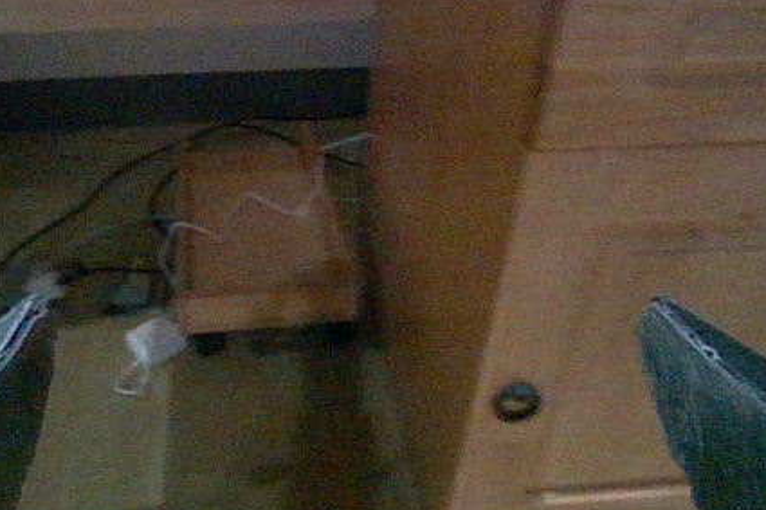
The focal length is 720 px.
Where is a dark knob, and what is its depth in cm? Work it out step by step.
Location: (519, 399)
Edges: (494, 401), (539, 401)
Size in pixels = 539 - 494 = 45 px
Actual size ~ 3.8 cm
Depth = focal length * actual size / size in pixels = 720 * 3.8 / 45 = 60.8 cm
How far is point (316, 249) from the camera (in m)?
1.038
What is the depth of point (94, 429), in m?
0.873
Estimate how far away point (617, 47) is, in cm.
40.3
